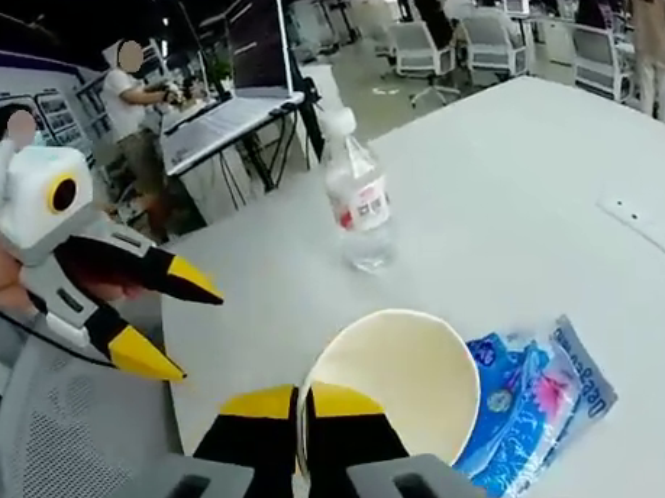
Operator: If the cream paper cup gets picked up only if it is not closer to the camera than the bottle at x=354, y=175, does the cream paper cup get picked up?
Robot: no
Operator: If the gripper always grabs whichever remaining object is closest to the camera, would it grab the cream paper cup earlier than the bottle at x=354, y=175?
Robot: yes
